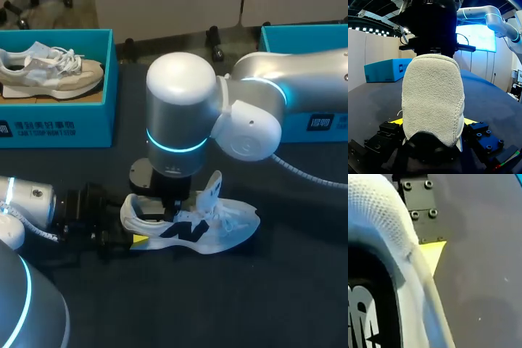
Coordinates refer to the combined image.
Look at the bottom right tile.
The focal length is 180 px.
Could you estimate how far the white logo at (x=356, y=313) is from the camera? Answer in mm. Leave out the unit. 100
How far does the camera sit from point (x=461, y=180)? Answer in mm. Leave out the unit. 218
Determine whether point (x=444, y=185) is located at a distance greater than 500 millimeters from the camera. no
How long would a straight line from point (x=470, y=335) to the white logo at (x=356, y=313) be? Answer in mm. Leave out the unit. 113
Is point (x=499, y=238) in front of point (x=470, y=335), as seen from the camera? no
Tell me how far into the scene point (x=493, y=231) sits, measured from the camera. Answer in mm. Leave out the unit. 208
Give me the range from the camera to point (x=481, y=207). Answer in mm. Leave out the unit. 214
Is point (x=467, y=192) nearer than 140 millimeters to the camera or not? no
